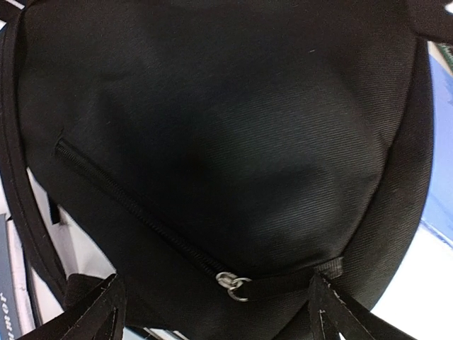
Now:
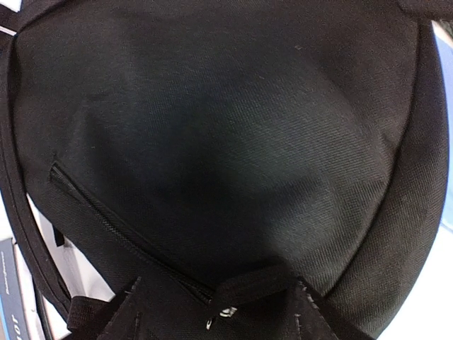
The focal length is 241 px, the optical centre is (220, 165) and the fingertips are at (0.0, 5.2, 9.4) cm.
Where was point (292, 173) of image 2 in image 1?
[299, 161]
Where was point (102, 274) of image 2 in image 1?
[103, 250]
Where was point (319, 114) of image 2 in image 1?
[326, 110]
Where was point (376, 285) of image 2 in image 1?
[368, 264]
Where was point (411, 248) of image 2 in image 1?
[398, 234]
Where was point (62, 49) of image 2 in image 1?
[75, 27]
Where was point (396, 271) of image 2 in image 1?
[385, 255]
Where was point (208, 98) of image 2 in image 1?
[226, 86]
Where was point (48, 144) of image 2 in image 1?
[55, 118]
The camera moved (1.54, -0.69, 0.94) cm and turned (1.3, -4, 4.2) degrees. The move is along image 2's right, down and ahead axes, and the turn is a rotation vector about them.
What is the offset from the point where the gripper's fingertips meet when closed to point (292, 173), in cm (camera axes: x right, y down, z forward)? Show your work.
Same point in image 1: (299, 161)
Lens distortion: small
Corrected for the turn = (299, 161) rotated by (-1.3, 4, -4.2) degrees = (318, 160)
Disparity in x = 318 - 292 = 26 px
Pixels from centre = 318 - 220 = 98 px
Depth = (focal length * move right - pixels from centre * move ahead) / disparity = (241 * 1.54 - 98 * 0.94) / 26 = (371.14 - 92.12) / 26 = 279.02 / 26 = 10.7 cm
Right of the camera = (x - centre x) * depth / focal length = (292 - 220) * 10.7 / 241 = 3.2 cm
Down from the camera = (y - centre y) * depth / focal length = (173 - 165) * 10.7 / 241 = 0.4 cm
Offset = (right, down, depth) - fingertips = (3.2, 0.4, 10.7) - (0.0, 5.2, 9.4) = (3.2, -4.8, 1.3) cm
If I closed now, would that point be between the fingertips? no
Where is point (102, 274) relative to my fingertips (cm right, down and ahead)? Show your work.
Same point in image 1: (103, 250)
Lens distortion: too large to triangulate
Estimated depth: about 13.7 cm
Right of the camera: about -7.9 cm
Down from the camera: about 7.3 cm
Offset = (right, down, depth) - fingertips = (-7.9, 7.3, 13.7) - (0.0, 5.2, 9.4) = (-7.9, 2.1, 4.3) cm
If I closed now, would that point be between the fingertips? no
